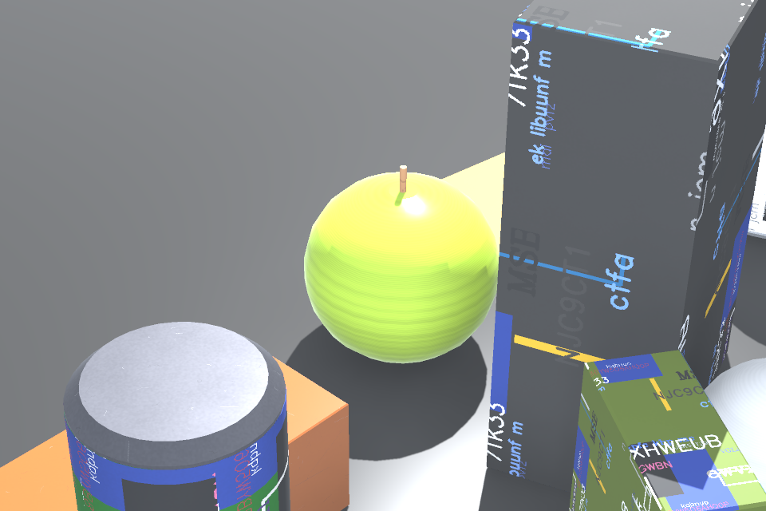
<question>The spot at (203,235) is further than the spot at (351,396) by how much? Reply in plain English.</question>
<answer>Around 8.7 centimetres, I think.</answer>
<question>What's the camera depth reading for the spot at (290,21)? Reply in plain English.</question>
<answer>Roughly 83.1 centimetres from the viewpoint.</answer>
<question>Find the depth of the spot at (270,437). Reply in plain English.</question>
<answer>About 36.7 centimetres.</answer>
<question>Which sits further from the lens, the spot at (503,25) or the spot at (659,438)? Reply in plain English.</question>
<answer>I think the spot at (503,25).</answer>
